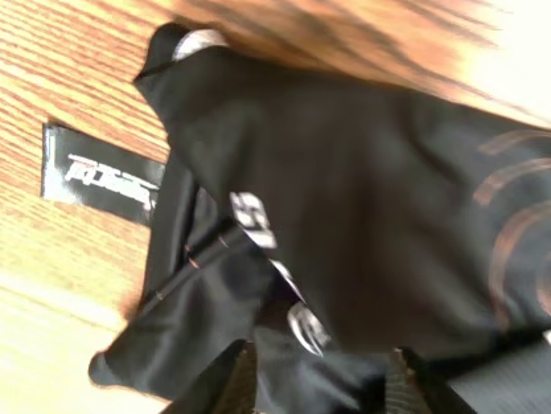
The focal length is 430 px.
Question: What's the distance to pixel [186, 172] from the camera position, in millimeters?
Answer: 153 millimeters

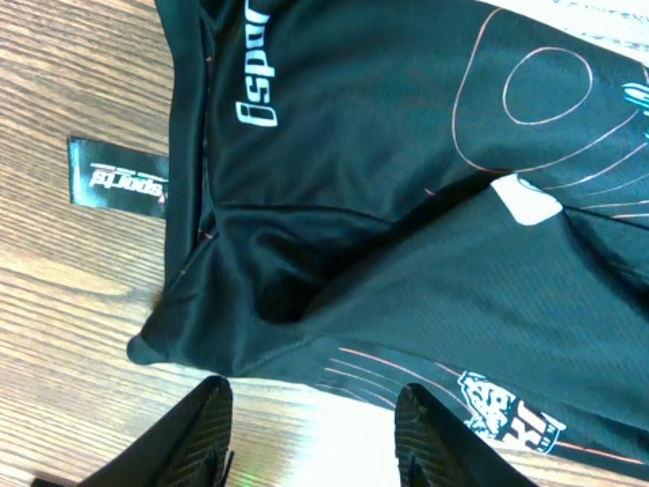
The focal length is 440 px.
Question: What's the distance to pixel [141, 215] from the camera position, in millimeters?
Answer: 196 millimeters

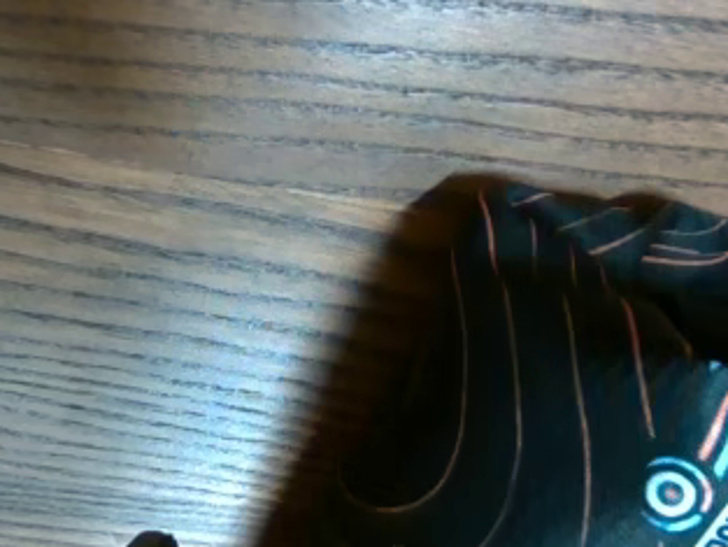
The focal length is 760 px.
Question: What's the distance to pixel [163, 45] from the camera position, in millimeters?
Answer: 116 millimeters

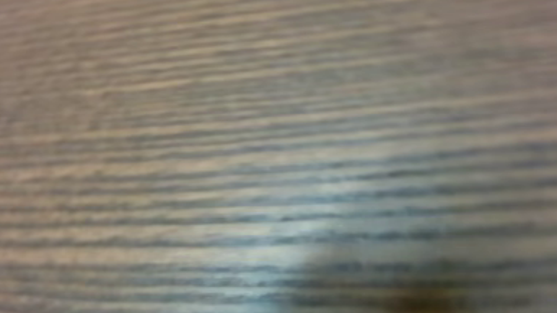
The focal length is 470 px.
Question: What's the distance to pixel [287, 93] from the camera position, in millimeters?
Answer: 119 millimeters

